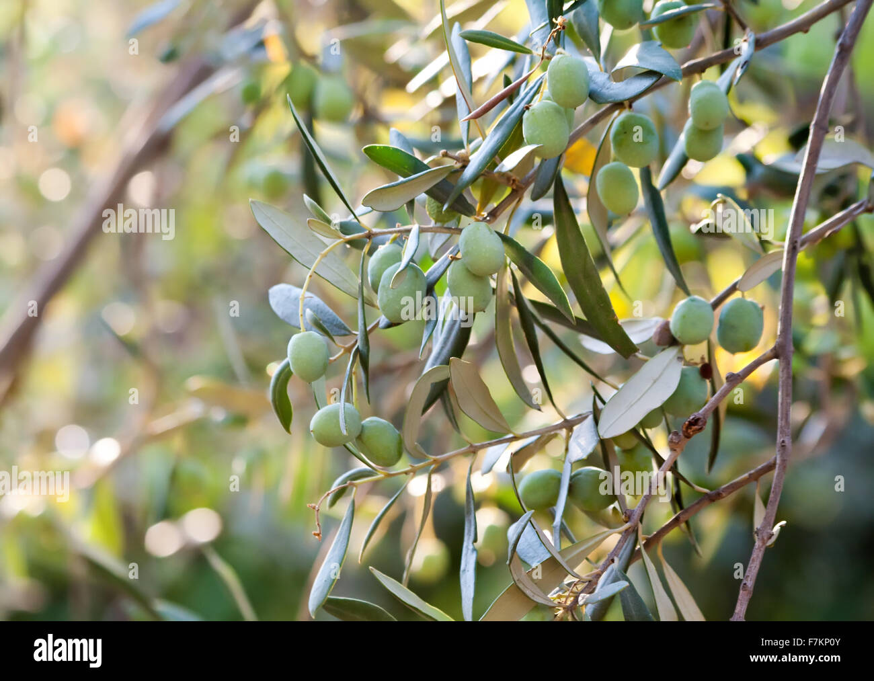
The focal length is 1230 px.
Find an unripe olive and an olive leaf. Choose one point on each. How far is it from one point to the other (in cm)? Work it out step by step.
Unripe olive: at (401, 294), depth: about 40.6 cm
Olive leaf: at (586, 274), depth: about 44.1 cm
Gap in the image plane: about 6.6 cm
Depth gap = 44.1 - 40.6 = 3.5 cm
Straight-line distance = sqrt(gap in the image plane^2 + depth gap^2) = sqrt(6.6^2 + 3.5^2) = 7.5 cm
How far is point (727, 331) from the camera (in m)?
0.471
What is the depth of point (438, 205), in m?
0.428
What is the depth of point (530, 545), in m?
0.429
